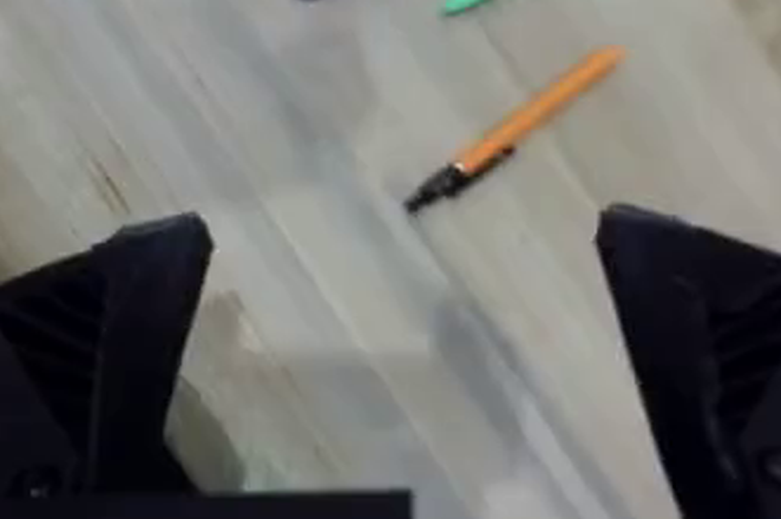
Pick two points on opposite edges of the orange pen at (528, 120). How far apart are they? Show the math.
Physical size: about 14.5 cm
Edges: (409, 212), (621, 50)
Apparent size = sqrt((621 - 409)^2 + (212 - 50)^2) = 267 px
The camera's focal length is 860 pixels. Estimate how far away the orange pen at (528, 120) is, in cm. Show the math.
Distance = focal length * physical size / apparent size = 860 * 14.5 / 267 = 46.7 cm
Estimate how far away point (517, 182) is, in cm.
45.1
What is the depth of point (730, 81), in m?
0.484
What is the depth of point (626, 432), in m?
0.450
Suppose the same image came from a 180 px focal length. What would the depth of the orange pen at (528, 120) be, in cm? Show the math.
Distance = focal length * physical size / apparent size = 180 * 14.5 / 267 = 9.8 cm
